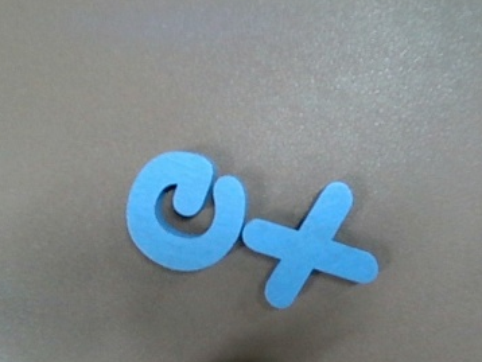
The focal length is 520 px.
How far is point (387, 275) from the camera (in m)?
0.149
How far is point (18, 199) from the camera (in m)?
0.146
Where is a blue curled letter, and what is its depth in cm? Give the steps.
Position in the image: (185, 171)
Edges: (132, 185), (237, 238)
Size in pixels = sqrt((237 - 132)^2 + (238 - 185)^2) = 118 px
Real size ≈ 3.1 cm
Distance from the camera = focal length * real size / size in pixels = 520 * 3.1 / 118 = 13.7 cm
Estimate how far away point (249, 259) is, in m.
0.149
